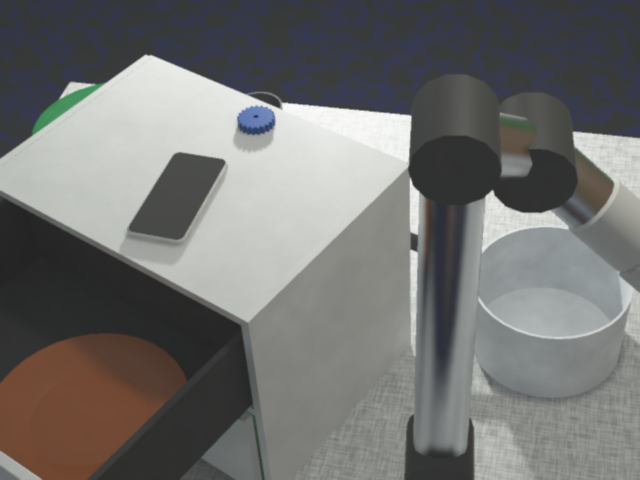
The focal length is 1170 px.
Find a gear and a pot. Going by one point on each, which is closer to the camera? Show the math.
Gear: at (256, 120), depth ≈ 140.1 cm
Pot: at (551, 303), depth ≈ 158.7 cm
Compare the depths: 140.1 < 158.7
Closer to the camera: gear
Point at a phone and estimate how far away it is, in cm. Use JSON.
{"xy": [177, 198], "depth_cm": 131.0}
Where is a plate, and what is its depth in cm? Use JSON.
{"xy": [82, 402], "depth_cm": 129.7}
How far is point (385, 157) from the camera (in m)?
1.354
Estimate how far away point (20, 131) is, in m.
3.093
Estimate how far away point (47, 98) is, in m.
3.194
